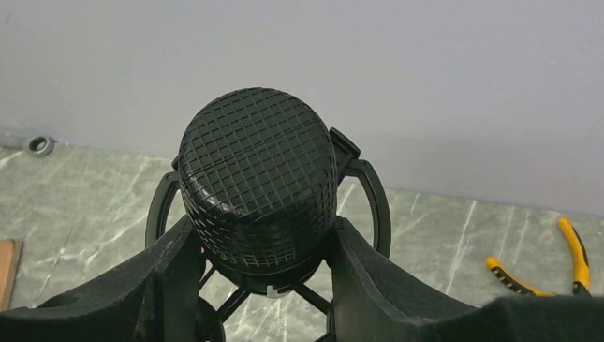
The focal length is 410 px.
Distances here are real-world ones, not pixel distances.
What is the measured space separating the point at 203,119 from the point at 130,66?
0.347 meters

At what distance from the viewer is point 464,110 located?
1.257 feet

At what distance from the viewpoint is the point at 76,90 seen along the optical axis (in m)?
0.461

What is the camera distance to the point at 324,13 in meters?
0.318

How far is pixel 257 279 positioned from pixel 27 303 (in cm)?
47.3

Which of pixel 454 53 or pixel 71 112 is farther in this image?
pixel 71 112

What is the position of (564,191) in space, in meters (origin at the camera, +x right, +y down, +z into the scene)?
(0.293, 0.023, 0.466)

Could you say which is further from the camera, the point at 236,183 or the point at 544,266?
the point at 544,266

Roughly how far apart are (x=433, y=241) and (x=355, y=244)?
40.5 centimetres

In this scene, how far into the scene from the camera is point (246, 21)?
337mm

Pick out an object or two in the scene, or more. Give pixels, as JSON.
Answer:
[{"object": "ring shock mount", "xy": [366, 184]}]

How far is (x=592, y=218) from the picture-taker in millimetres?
496

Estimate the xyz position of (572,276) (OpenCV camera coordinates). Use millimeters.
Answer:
(301, 118, 463)

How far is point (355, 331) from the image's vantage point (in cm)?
8.8

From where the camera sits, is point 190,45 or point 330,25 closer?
point 330,25

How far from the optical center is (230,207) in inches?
3.93

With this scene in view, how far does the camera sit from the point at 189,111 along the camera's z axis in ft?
1.504

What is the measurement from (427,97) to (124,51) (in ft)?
0.968
